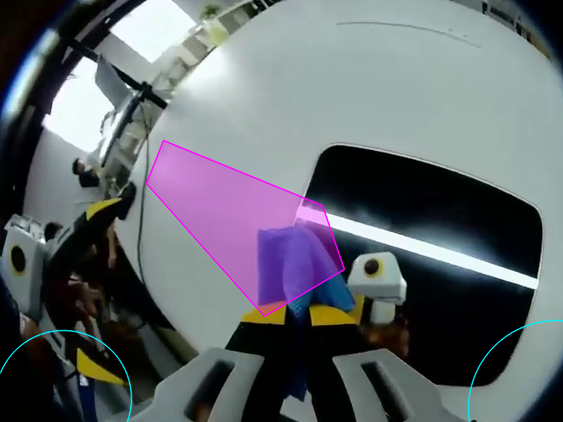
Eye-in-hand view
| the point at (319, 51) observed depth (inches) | 8.6 |
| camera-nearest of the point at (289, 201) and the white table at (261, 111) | point at (289, 201) |
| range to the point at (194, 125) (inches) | 11.6 |
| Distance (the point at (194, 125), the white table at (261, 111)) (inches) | 6.0 |
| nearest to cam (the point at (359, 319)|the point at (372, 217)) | point at (359, 319) |
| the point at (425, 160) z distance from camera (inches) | 4.6 |
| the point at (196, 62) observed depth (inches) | 121.7 |
